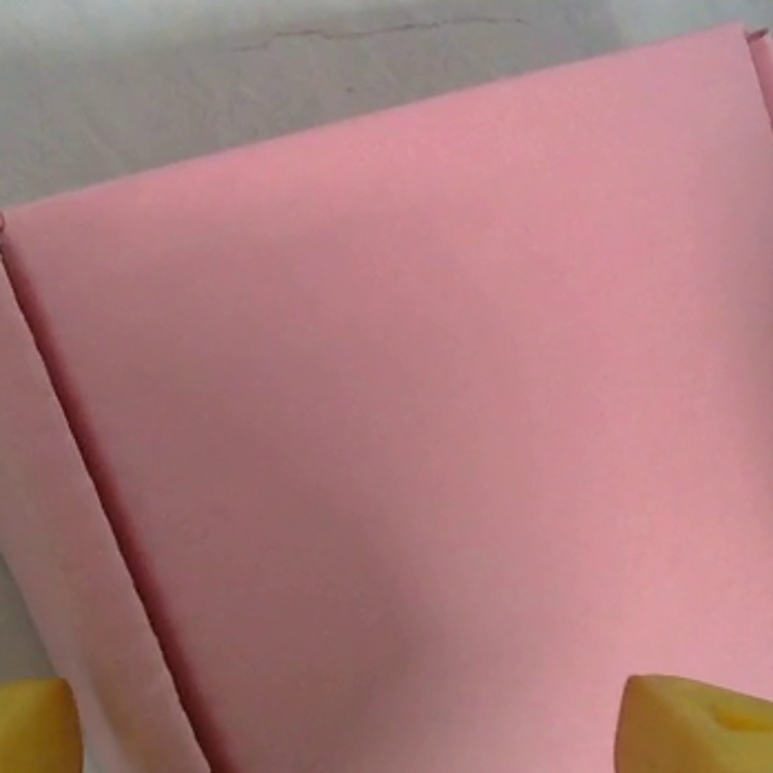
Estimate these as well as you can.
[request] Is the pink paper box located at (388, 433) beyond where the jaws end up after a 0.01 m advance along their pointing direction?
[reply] Yes.
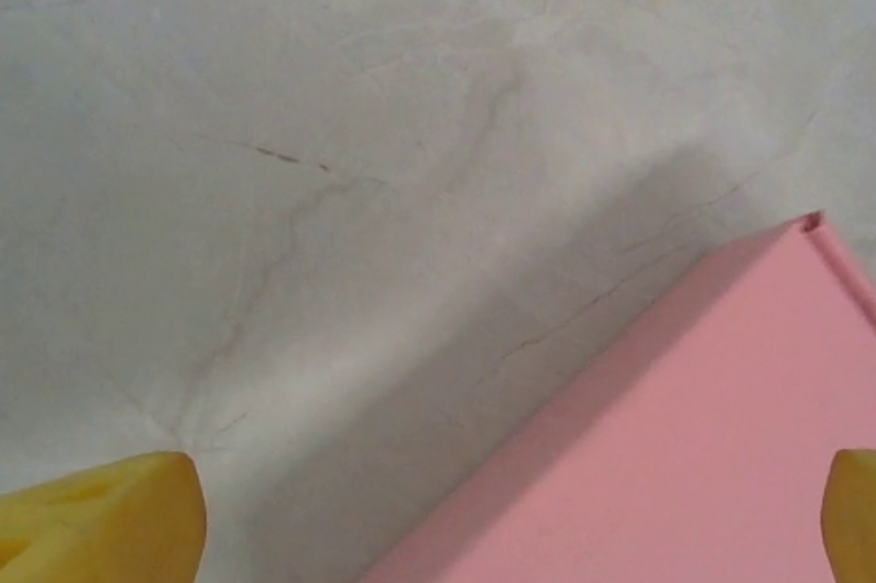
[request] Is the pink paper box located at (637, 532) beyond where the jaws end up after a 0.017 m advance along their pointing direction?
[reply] Yes.
